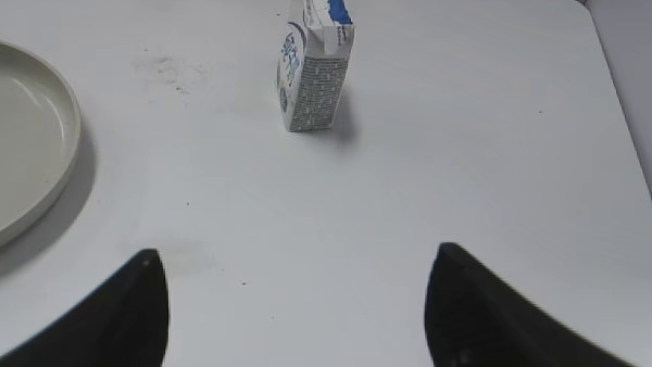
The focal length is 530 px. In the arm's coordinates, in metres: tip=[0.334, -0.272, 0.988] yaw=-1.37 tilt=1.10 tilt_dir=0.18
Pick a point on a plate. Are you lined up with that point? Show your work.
Plate: at (22, 124)
Spot straight below the gripper: below the image
Offset right in the image ~ -0.199 m
Offset up in the image ~ 0.236 m
Image right, in the arm's axes = (cos(yaw), sin(yaw)) = (cos(-1.37), sin(-1.37)) = (0.199, -0.980)
Image up, in the arm's axes = (-sin(yaw), cos(yaw)) = (0.980, 0.199)
Move = offset right * image right + offset up * image up = -0.199 * (0.199, -0.980) + 0.236 * (0.980, 0.199) = (0.192, 0.242) m
Goal = tip + move = (0.334, -0.272) + (0.192, 0.242) = (0.526, -0.030) m
Length of the move = sqrt(0.192**2 + 0.242**2) = 0.309 m
Lined up (within 0.02 m)? 0.309 >= 0.02, so no
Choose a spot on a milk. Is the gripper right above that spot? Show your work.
Milk: at (314, 60)
Spot straight below the gripper: below the image
Offset right in the image ~ 0.020 m
Offset up in the image ~ 0.253 m
Image right, in the arm's axes = (cos(yaw), sin(yaw)) = (cos(-1.37), sin(-1.37)) = (0.199, -0.980)
Image up, in the arm's axes = (-sin(yaw), cos(yaw)) = (0.980, 0.199)
Move = offset right * image right + offset up * image up = 0.020 * (0.199, -0.980) + 0.253 * (0.980, 0.199) = (0.252, 0.031) m
Goal = tip + move = (0.334, -0.272) + (0.252, 0.031) = (0.586, -0.241) m
Length of the move = sqrt(0.252**2 + 0.031**2) = 0.254 m
Lined up (within 0.02 m)? 0.254 >= 0.02, so no
